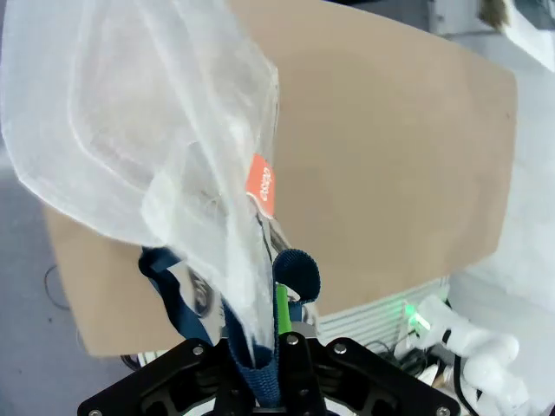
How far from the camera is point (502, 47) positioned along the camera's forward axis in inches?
44.72

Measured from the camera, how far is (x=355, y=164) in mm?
566

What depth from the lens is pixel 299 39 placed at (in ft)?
1.553

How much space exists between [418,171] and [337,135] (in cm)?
23.1

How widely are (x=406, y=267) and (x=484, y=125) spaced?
1.487 ft

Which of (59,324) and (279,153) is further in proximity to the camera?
(59,324)

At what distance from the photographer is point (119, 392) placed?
7.4 cm

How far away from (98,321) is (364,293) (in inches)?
21.02

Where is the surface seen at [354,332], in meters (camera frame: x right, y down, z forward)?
(0.260, 0.365, 0.906)

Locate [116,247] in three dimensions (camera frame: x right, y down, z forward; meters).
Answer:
(-0.233, 0.050, 0.437)

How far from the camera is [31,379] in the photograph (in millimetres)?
1098

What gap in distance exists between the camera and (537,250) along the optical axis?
1.084 metres

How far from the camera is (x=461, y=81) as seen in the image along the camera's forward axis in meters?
0.627

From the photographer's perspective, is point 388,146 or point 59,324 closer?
point 388,146

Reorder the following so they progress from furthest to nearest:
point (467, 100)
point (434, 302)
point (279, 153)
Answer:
point (434, 302) → point (467, 100) → point (279, 153)

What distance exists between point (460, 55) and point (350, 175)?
0.459 metres

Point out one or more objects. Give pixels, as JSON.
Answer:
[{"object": "bag", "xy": [148, 130]}, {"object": "blue handle strap", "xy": [297, 276]}]

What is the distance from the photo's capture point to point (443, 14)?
1425 mm
